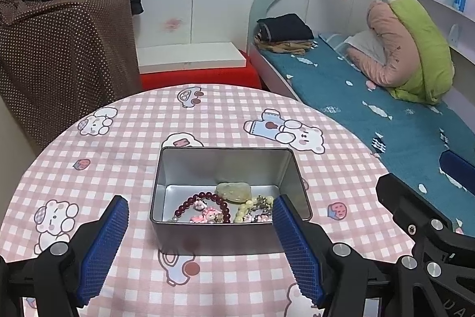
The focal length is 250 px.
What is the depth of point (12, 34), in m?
0.647
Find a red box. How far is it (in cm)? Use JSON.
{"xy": [201, 75], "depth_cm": 135.6}
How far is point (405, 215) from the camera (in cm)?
8.7
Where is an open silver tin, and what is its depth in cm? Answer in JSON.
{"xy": [225, 159], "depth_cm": 28.0}
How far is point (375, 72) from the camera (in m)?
1.171
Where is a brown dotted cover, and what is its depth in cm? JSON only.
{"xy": [61, 52], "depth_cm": 71.9}
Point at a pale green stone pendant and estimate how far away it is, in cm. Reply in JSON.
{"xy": [233, 191], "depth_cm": 29.6}
